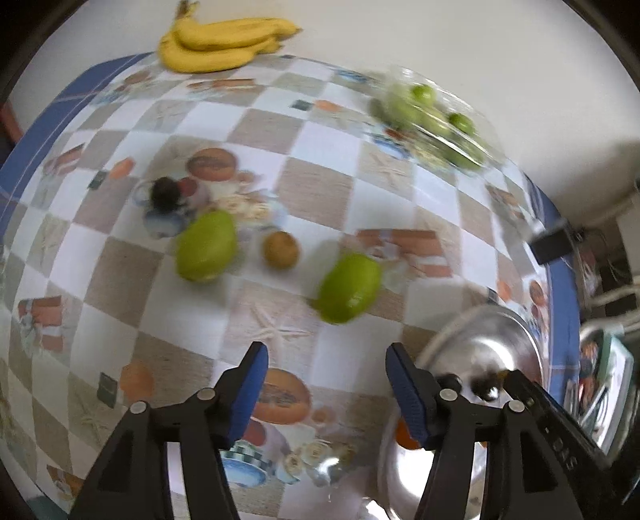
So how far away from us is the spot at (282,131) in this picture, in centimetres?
21.3 centimetres.

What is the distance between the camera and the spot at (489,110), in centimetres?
27.7 centimetres.

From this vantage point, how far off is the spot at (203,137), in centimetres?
19.1 centimetres.

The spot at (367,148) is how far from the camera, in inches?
9.2 inches.

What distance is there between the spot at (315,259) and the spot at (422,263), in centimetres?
9.9 centimetres.

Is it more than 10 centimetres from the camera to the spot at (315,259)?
Yes.

